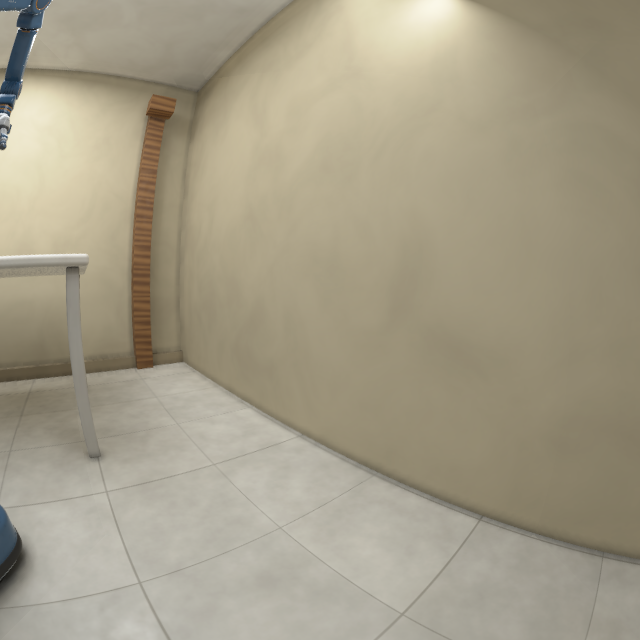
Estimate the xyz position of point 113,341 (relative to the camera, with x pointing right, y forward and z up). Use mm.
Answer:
(-1534, 2015, -160)

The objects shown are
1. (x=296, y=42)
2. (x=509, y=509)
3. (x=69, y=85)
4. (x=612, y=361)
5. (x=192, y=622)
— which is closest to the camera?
(x=192, y=622)

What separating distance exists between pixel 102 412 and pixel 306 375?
107.0 cm

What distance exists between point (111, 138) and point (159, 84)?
25.77 inches

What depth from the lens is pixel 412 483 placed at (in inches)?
35.55

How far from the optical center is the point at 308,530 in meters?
0.72

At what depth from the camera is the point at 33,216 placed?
4.841ft

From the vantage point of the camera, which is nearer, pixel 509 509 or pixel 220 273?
pixel 509 509

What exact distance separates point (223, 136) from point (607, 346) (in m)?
2.15

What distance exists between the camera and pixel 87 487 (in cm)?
73.0

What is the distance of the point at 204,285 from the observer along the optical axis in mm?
1959

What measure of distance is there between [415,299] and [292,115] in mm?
1013

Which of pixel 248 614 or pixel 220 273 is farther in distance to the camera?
pixel 220 273

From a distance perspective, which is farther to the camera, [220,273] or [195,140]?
[195,140]

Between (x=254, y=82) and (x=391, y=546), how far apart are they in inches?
86.21

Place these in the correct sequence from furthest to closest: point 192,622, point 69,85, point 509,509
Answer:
point 69,85
point 509,509
point 192,622

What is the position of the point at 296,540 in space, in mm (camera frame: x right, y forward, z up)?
(-60, 676, -563)

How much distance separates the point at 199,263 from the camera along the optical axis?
79.25 inches

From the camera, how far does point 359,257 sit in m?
1.02

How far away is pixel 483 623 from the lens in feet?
1.20

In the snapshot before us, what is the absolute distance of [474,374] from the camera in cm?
75.6

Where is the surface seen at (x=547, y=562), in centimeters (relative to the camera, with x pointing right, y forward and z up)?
(56.5, 47.7, -60.2)

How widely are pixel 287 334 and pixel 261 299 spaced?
0.24 metres
